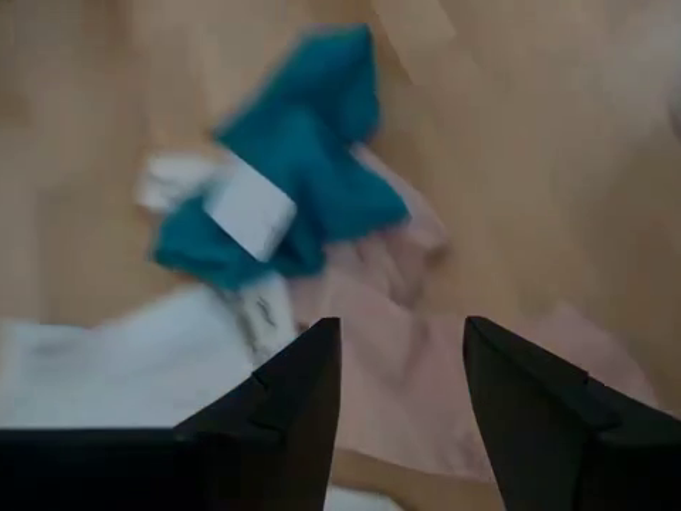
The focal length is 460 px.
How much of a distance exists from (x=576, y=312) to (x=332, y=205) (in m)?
0.137

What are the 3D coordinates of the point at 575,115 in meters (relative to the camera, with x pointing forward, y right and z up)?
(0.274, 0.143, 0.085)

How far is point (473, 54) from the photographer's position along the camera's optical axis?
0.301 m

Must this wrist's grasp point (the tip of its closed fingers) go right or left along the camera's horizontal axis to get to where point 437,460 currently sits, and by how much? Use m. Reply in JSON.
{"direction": "right", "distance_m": 0.031}

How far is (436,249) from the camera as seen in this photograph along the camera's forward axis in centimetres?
25.4

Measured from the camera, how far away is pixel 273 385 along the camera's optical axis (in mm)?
70

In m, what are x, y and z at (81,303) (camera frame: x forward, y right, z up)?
(0.275, -0.152, -0.028)

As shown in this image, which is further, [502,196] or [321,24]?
[321,24]

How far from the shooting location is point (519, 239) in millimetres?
250

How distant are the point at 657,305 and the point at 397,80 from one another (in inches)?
7.97

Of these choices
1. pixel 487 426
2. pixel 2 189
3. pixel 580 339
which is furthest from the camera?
pixel 2 189

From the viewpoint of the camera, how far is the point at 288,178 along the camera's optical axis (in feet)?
0.745

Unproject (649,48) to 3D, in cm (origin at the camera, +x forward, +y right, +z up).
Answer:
(28.3, 19.7, 13.1)

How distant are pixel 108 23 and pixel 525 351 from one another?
0.402m

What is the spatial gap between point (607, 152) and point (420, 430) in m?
0.191

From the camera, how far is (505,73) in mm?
292

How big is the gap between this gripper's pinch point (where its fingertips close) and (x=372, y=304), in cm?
14.1

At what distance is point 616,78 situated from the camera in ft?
0.915

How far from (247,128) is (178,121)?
10.6 centimetres

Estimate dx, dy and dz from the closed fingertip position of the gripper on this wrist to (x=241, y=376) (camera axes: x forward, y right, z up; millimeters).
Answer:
(116, -63, -39)

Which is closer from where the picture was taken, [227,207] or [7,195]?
[227,207]

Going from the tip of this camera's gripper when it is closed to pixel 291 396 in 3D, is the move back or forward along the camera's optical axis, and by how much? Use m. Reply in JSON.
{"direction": "back", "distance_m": 0.041}

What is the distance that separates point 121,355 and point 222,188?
0.097m

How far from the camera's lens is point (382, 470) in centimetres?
21.8

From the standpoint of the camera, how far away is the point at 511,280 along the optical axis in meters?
0.242

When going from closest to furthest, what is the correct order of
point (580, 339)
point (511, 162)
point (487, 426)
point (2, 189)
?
point (487, 426)
point (580, 339)
point (511, 162)
point (2, 189)

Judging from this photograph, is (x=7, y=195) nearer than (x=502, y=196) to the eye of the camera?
No
